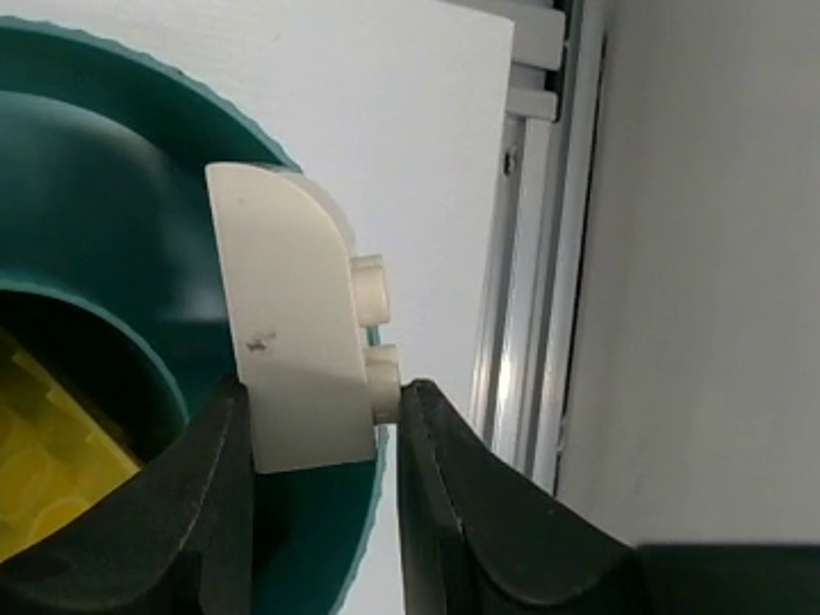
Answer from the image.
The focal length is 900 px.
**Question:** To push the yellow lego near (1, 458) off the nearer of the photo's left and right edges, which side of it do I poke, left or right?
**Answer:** right

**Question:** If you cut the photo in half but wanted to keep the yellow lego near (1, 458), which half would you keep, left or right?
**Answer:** left

